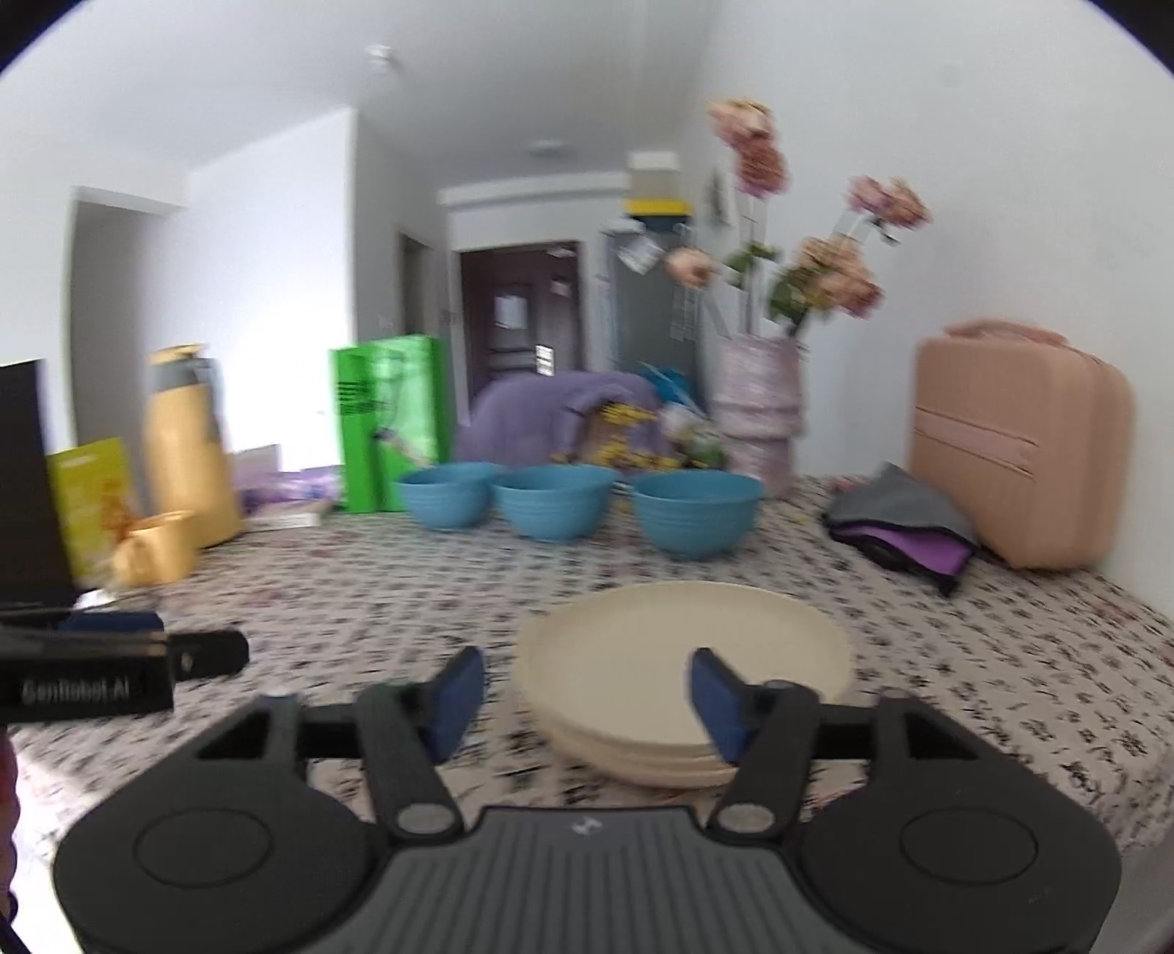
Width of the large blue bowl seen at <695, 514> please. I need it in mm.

Around 124 mm across.

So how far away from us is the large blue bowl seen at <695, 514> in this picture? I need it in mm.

That's 528 mm.

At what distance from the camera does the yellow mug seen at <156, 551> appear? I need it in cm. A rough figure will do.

Its depth is about 54 cm.

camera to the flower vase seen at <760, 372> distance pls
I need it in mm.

Around 728 mm.

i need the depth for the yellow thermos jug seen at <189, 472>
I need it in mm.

That's 663 mm.

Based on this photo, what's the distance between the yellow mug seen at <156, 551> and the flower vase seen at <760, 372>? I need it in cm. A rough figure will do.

approx 86 cm

